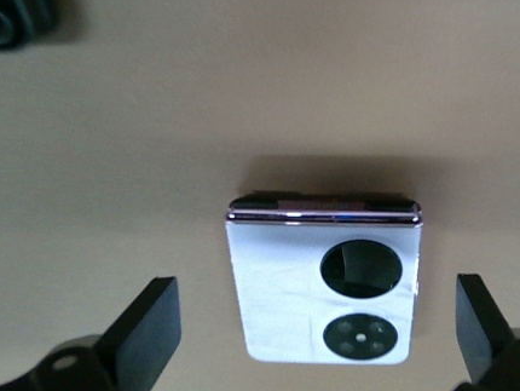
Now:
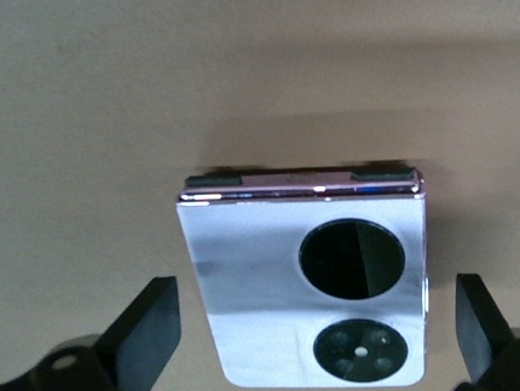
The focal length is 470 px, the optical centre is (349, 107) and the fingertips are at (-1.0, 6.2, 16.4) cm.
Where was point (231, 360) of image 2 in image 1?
[255, 340]
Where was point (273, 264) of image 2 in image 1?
[299, 270]
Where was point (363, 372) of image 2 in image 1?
[361, 352]
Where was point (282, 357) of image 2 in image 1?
[297, 339]
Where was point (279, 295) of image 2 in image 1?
[300, 293]
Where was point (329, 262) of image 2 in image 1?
[343, 271]
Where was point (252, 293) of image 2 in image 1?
[278, 290]
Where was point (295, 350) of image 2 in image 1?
[308, 334]
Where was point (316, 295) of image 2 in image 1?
[330, 295]
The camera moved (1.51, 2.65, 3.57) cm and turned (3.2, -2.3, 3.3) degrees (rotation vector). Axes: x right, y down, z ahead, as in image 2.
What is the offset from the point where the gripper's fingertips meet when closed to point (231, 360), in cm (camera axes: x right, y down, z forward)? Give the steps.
In image 1: (255, 340)
Lens distortion: small
Corrected for the turn = (255, 340) rotated by (-3.2, 2.3, -3.3) degrees = (287, 377)
Shift in x = 287 − 231 = 56 px
Pixels from centre = 287 − 349 = -62 px
Depth = (focal length × move right − pixels from centre × move ahead) / shift = (470 × 1.51 − (-62) × 3.57) / 56 = (709.7 − (-221.34)) / 56 = 931.04 / 56 = 16.6 cm
Right of the camera = (x − centre x) × depth / focal length = (231 − 349) × 16.6 / 470 = -4.2 cm
Down from the camera = (y − centre y) × depth / focal length = (360 − 107) × 16.6 / 470 = 8.9 cm
From the fingertips = (right, down, depth) − fingertips = (-4.2, 8.9, 16.6) − (-1.0, 6.2, 16.4) = (-3.2, 2.7, 0.2) cm
If I closed now, would that point be between the fingertips? no
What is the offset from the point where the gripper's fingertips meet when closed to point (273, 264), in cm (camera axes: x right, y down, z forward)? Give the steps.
In image 1: (299, 270)
Lens distortion: small
Corrected for the turn = (299, 270) rotated by (-3.2, 2.3, -3.3) degrees = (328, 302)
Shift in x = 328 − 273 = 55 px
Pixels from centre = 328 − 349 = -21 px
Depth = (focal length × move right − pixels from centre × move ahead) / shift = (470 × 1.51 − (-21) × 3.57) / 55 = (709.7 − (-74.97)) / 55 = 784.67 / 55 = 14.3 cm
Right of the camera = (x − centre x) × depth / focal length = (273 − 349) × 14.3 / 470 = -2.3 cm
Down from the camera = (y − centre y) × depth / focal length = (264 − 107) × 14.3 / 470 = 4.8 cm
From the fingertips = (right, down, depth) − fingertips = (-2.3, 4.8, 14.3) − (-1.0, 6.2, 16.4) = (-1.3, -1.4, -2.1) cm
If I closed now, would that point be between the fingertips? maybe
